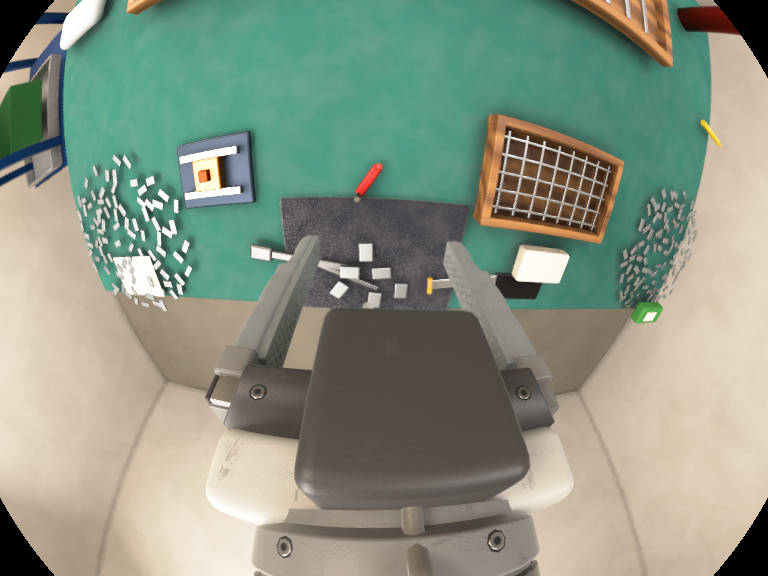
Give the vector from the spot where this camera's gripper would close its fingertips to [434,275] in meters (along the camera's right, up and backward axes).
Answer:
(0.083, -0.004, -0.261)

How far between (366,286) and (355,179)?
0.170m

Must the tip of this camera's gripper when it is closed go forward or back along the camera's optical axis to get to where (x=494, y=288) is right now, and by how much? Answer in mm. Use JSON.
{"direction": "back", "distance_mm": 48}

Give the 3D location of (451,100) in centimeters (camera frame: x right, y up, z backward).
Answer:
(9.0, 25.0, -28.3)

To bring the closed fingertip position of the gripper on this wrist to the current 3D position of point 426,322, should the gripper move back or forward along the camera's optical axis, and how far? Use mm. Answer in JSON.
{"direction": "back", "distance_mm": 119}

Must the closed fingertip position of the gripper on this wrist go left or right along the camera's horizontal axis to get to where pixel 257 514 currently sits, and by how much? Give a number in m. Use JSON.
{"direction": "left", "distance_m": 0.023}

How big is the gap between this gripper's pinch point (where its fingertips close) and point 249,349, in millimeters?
110

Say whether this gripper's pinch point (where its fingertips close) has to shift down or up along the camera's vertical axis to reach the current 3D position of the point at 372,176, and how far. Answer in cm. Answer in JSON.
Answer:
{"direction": "up", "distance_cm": 12.7}

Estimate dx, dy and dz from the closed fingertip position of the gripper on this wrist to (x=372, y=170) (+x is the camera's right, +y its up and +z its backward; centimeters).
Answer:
(-1.5, 13.4, -16.5)

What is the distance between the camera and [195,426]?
160.3 cm

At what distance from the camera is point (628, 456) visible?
46.72 inches

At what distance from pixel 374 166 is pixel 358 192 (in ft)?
0.138

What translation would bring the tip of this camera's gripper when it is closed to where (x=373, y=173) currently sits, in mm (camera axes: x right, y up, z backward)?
(-14, 130, -168)

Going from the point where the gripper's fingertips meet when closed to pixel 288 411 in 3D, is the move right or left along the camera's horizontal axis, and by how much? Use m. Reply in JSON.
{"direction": "left", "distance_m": 0.021}

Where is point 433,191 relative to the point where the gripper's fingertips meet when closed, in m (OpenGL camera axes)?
(0.072, 0.114, -0.190)

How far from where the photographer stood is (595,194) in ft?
1.109

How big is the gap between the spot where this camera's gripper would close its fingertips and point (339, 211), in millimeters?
224

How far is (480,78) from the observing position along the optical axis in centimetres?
26.1

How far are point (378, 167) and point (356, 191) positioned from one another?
4.7cm

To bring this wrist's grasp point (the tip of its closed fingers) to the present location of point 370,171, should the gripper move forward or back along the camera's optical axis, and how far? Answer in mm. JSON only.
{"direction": "forward", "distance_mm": 166}
